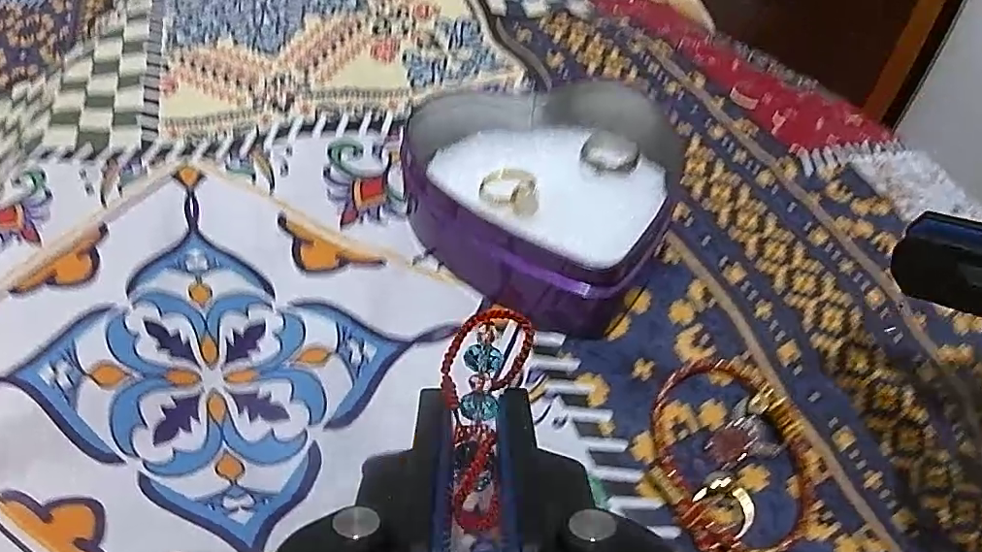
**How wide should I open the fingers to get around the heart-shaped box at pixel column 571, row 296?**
0.090 metres

